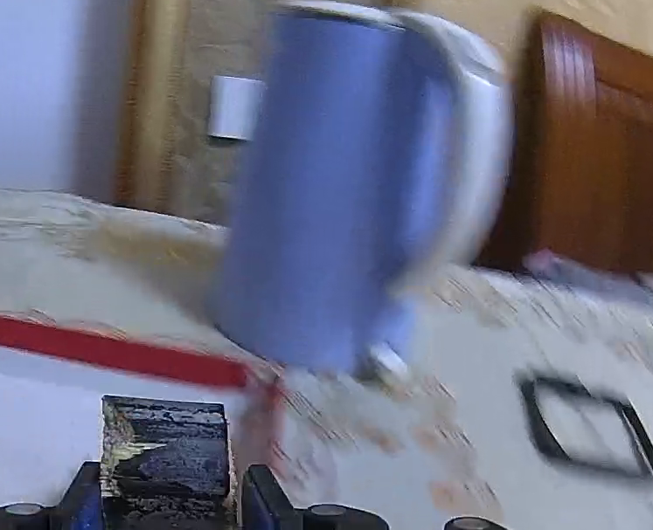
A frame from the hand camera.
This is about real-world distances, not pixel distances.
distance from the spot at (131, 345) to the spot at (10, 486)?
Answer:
Roughly 10.5 centimeters
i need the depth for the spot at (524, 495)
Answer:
Roughly 33.4 centimeters
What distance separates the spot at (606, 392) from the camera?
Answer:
Roughly 46.9 centimeters
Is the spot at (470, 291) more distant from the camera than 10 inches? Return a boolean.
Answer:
True
